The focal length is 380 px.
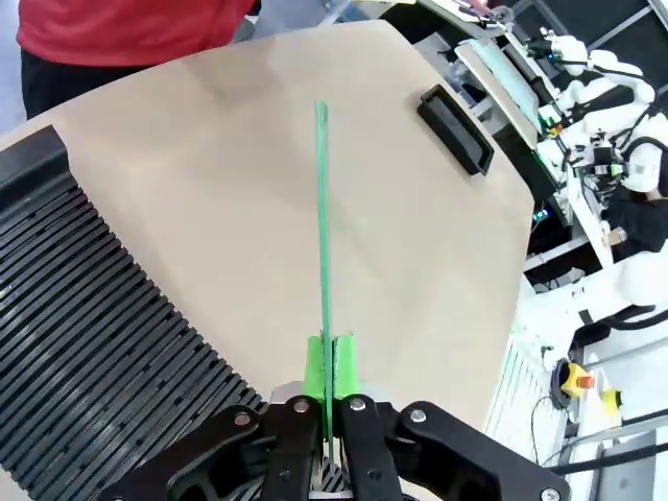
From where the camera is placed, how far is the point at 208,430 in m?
0.092

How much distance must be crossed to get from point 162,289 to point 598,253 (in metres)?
1.971

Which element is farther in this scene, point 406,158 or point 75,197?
point 406,158

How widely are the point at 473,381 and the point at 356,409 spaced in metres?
0.409

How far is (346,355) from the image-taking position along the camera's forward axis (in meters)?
0.134

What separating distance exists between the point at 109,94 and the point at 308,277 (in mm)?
272

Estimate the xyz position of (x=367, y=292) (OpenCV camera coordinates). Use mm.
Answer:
(37, 39, 403)

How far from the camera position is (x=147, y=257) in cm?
27.5

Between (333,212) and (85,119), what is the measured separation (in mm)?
278

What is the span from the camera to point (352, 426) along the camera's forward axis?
96mm

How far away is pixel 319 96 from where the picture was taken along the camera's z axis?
497 mm

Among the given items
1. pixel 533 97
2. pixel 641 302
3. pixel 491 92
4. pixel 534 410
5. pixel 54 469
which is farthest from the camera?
pixel 533 97

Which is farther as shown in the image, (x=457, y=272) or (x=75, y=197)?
(x=457, y=272)

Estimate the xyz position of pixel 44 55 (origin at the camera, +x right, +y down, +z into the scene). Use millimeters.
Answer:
(-379, -263, 339)

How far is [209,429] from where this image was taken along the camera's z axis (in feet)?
0.304

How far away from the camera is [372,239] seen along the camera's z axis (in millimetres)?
442

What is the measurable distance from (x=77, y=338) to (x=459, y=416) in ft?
1.336

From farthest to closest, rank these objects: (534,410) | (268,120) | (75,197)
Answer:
(534,410) → (268,120) → (75,197)

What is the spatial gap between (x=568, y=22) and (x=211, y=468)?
4.922 m

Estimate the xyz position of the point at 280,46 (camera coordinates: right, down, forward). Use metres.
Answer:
(-0.078, -0.307, 0.492)

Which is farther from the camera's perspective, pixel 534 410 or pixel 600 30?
pixel 600 30

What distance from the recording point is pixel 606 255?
5.680ft

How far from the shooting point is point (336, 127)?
48.7cm
